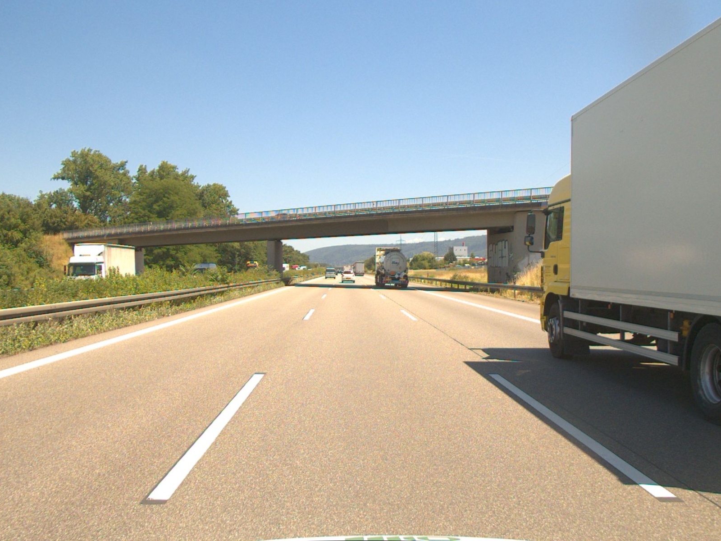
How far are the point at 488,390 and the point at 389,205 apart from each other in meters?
54.4

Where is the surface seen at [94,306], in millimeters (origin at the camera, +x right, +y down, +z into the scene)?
(-6662, 857, 18270)

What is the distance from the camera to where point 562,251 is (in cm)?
1317

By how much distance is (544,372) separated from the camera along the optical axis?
11.2 metres

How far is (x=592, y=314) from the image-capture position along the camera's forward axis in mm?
11545

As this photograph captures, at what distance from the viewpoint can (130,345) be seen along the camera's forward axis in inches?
576

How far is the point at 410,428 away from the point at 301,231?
66162 millimetres

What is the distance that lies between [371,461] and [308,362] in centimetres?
636

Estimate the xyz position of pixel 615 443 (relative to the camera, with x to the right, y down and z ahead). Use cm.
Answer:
(230, 148, 654)

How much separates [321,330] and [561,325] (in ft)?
24.0

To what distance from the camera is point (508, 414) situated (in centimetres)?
786

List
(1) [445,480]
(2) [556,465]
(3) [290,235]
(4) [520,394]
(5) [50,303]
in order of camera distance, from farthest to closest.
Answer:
(3) [290,235], (5) [50,303], (4) [520,394], (2) [556,465], (1) [445,480]

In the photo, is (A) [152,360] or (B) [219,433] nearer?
(B) [219,433]

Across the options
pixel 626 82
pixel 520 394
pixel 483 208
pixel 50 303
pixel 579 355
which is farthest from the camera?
pixel 483 208

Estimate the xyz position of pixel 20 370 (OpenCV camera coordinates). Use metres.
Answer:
(-5.06, 1.42, 10.86)

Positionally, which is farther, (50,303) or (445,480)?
(50,303)

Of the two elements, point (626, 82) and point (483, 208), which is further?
point (483, 208)

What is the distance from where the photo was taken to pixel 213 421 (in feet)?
24.4

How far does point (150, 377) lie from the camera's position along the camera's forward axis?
1039cm

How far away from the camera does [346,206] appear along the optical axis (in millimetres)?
67080

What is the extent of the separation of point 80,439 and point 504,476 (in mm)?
3742

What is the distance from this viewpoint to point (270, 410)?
25.9ft

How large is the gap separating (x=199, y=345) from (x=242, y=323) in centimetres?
610
